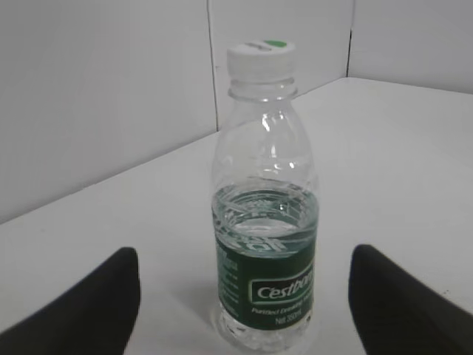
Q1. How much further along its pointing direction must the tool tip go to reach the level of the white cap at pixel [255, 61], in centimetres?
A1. 6.4

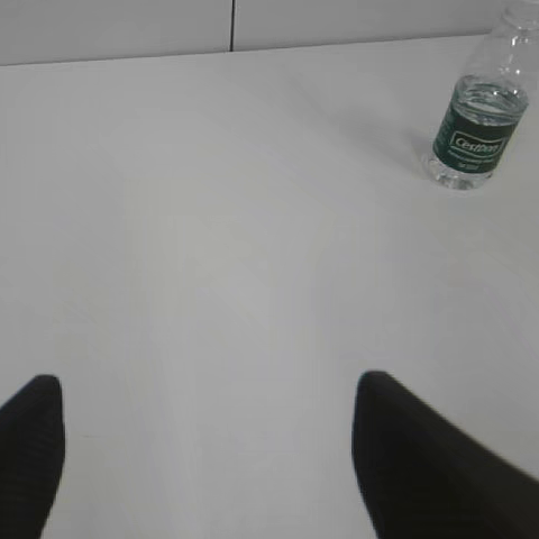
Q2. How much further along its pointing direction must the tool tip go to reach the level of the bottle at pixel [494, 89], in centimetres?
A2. 37.7

